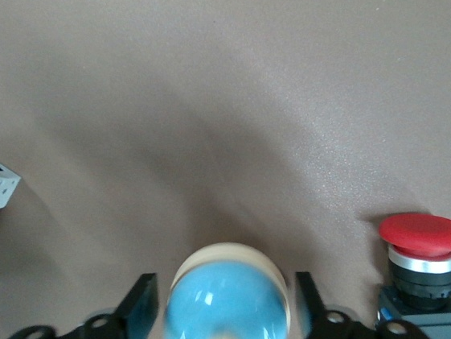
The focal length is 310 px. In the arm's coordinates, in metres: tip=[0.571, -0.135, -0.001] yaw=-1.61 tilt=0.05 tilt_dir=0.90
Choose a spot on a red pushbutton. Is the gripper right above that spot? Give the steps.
Red pushbutton: at (424, 235)
Where the gripper would land: (225, 283)
Gap right in the picture ≈ 0.091 m
Gap up in the picture ≈ 0.032 m
Picture right, in the arm's axes = (cos(yaw), sin(yaw)) = (cos(-1.61), sin(-1.61)) = (-0.039, -0.999)
Picture up, in the arm's axes = (-sin(yaw), cos(yaw)) = (0.999, -0.039)
Move = gap right × picture right + gap up × picture up = 0.091 × (-0.039, -0.999) + 0.032 × (0.999, -0.039) = (0.028, -0.092) m
New position = tip + move = (0.571, -0.135) + (0.028, -0.092) = (0.599, -0.227) m
Distance to move = √(0.028² + (-0.092)²) = 0.096 m
Lined up (within 0.02 m)? 0.096 ≥ 0.02, so no
